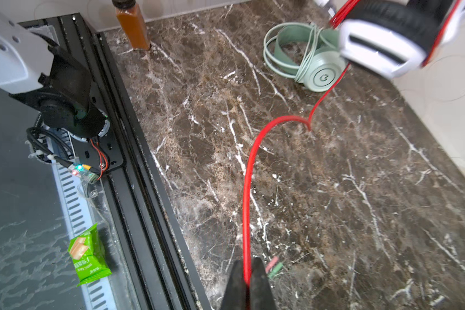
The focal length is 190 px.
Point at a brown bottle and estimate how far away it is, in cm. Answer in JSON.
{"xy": [133, 28], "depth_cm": 41.1}
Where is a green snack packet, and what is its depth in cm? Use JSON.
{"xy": [88, 255], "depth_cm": 28.7}
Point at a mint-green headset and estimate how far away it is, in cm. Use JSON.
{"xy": [317, 73], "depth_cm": 44.8}
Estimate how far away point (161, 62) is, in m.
0.461
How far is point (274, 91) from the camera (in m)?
0.489
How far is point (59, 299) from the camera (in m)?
0.290
